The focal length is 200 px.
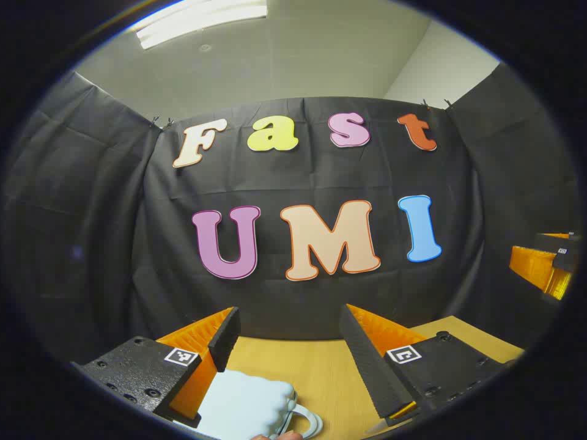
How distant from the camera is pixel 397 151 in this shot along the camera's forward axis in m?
0.713

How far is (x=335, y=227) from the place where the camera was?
665 millimetres

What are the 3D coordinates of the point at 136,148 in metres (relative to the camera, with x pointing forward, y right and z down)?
(0.721, -0.833, -0.438)

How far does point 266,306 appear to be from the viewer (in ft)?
2.139

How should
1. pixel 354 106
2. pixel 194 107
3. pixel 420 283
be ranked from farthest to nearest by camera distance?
pixel 194 107, pixel 354 106, pixel 420 283

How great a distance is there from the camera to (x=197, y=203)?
2.386 ft

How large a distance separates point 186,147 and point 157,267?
672 millimetres

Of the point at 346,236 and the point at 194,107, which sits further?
the point at 194,107

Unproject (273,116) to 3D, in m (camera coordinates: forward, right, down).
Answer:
(0.801, -0.094, -0.555)

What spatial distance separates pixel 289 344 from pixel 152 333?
0.737m

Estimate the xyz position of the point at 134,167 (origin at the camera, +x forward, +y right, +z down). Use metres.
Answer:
(0.715, -0.805, -0.308)

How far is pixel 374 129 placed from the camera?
74.2 cm

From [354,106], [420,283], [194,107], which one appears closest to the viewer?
[420,283]

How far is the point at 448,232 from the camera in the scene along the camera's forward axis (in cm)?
61.3

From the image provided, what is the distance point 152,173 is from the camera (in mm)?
766

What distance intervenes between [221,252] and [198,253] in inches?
4.27

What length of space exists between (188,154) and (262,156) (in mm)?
389

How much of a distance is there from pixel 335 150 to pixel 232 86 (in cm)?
167.6

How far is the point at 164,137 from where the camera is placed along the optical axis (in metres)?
0.842

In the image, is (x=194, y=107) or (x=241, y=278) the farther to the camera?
(x=194, y=107)

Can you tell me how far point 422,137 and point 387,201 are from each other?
1.551 ft

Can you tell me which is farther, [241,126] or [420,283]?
[241,126]

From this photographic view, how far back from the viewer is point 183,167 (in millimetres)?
770
